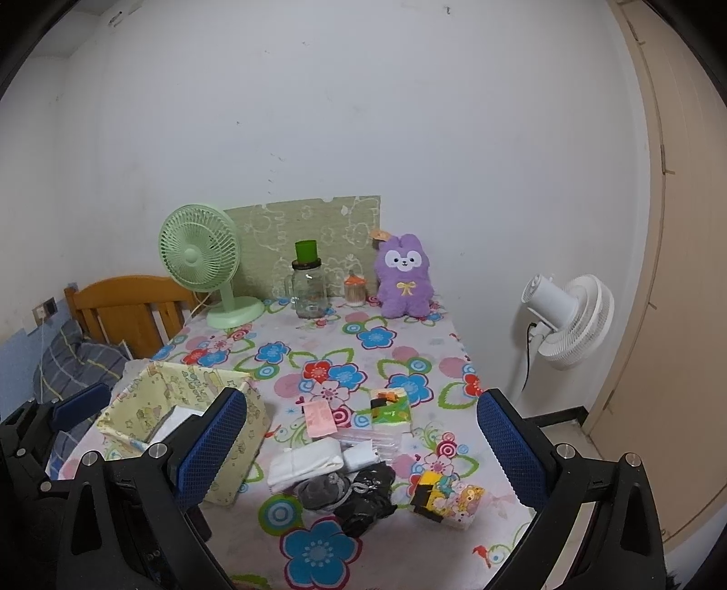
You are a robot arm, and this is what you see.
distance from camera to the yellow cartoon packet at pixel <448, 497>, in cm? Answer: Roughly 23.6 centimetres
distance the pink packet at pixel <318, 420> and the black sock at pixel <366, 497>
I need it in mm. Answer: Roughly 144 millimetres
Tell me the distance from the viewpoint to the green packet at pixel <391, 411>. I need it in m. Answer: Roughly 0.363 metres
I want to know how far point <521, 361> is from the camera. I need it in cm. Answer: Roughly 89.4 centimetres
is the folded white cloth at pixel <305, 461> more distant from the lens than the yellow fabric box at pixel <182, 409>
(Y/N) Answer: N
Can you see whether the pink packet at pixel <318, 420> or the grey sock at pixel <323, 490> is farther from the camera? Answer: The pink packet
